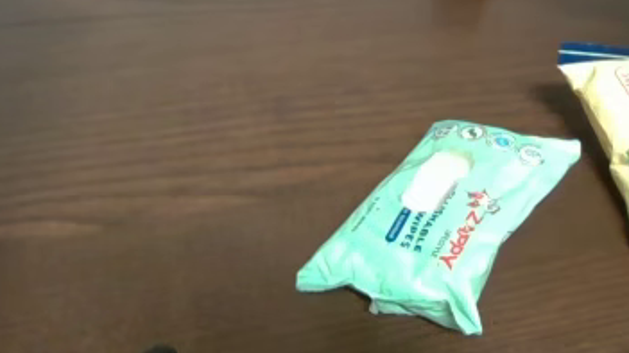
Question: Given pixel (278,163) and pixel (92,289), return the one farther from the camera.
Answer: Pixel (278,163)

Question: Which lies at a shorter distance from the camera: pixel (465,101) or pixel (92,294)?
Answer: Pixel (92,294)

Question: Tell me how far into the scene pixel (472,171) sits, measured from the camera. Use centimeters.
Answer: 26.3 centimetres

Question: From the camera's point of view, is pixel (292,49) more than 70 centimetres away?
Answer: No

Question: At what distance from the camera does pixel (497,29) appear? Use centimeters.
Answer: 40.5 centimetres

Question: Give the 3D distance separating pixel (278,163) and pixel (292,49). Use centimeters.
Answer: 11.5 centimetres

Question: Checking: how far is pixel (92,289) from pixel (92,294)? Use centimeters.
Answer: 0.3 centimetres

